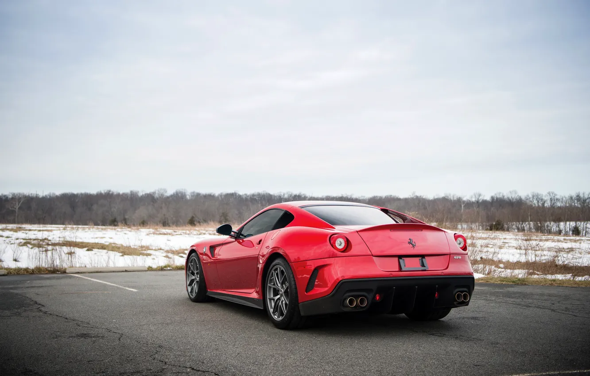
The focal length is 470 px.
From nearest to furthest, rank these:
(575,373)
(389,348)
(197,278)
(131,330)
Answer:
(575,373) < (389,348) < (131,330) < (197,278)

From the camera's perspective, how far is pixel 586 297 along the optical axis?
7312 millimetres

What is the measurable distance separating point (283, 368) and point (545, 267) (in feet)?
36.6

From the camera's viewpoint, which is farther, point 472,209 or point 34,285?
point 472,209

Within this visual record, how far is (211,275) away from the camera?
6.63 m

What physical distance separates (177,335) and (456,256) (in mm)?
2882

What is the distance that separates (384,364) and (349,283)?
35.0 inches

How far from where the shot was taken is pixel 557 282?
970 centimetres

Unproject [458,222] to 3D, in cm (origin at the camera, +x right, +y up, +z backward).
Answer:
(666, -142, -1917)

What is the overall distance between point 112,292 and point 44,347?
4100 mm

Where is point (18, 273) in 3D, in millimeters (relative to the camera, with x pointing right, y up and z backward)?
(-7076, -2196, -12047)

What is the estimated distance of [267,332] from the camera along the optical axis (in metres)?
4.70

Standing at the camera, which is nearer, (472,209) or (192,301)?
(192,301)

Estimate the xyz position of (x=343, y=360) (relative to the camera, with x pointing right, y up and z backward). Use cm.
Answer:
(37, -132, -359)

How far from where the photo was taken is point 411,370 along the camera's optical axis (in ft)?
10.8

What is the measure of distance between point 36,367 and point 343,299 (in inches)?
97.2

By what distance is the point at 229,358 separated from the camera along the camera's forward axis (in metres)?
3.70

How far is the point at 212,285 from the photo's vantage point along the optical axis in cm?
660

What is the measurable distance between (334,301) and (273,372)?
1.11m

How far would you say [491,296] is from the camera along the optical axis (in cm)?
759

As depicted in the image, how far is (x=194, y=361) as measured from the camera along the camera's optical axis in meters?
3.60

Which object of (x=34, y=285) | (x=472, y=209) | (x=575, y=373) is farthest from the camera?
(x=472, y=209)

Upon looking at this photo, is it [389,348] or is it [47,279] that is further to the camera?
[47,279]
